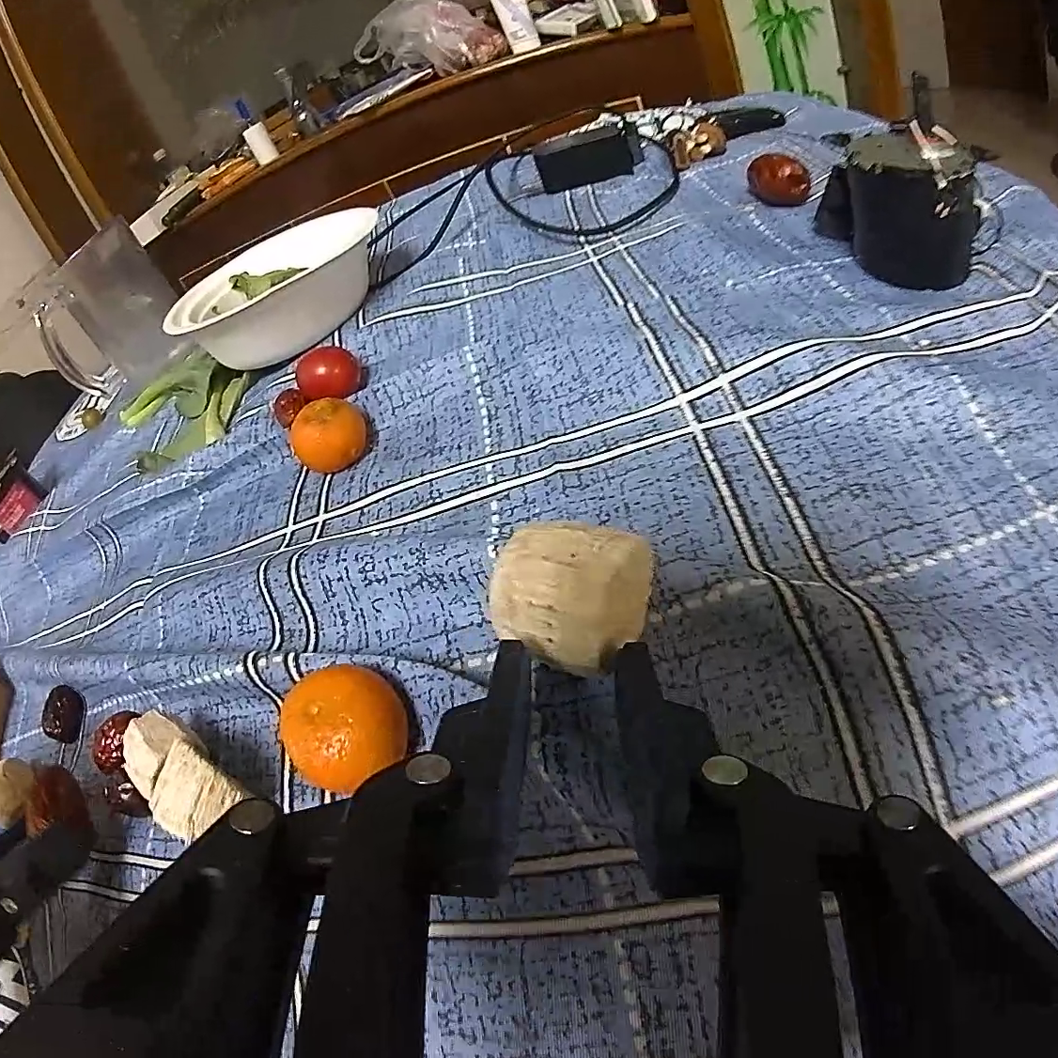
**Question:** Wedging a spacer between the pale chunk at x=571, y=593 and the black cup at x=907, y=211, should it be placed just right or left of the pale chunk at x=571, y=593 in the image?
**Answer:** Right.

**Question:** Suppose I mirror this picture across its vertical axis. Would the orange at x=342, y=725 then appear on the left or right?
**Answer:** Right.

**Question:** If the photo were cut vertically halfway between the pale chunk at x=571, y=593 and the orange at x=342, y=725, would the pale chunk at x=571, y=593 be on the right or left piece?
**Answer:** Right.

